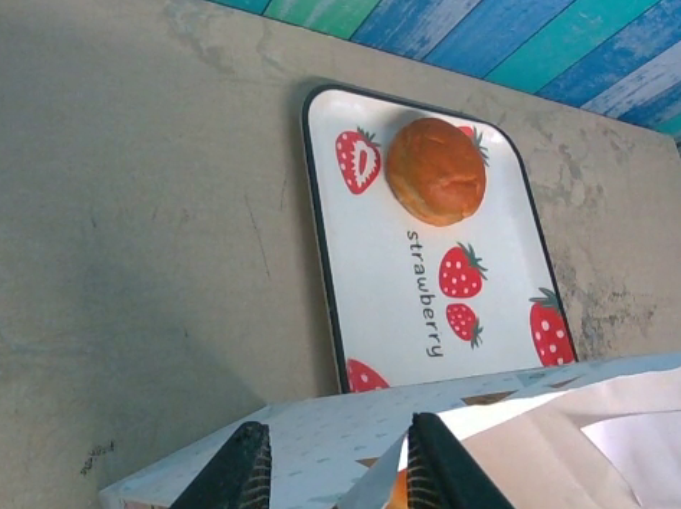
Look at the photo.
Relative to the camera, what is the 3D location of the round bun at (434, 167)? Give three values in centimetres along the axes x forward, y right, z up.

45.9, 8.1, 6.8

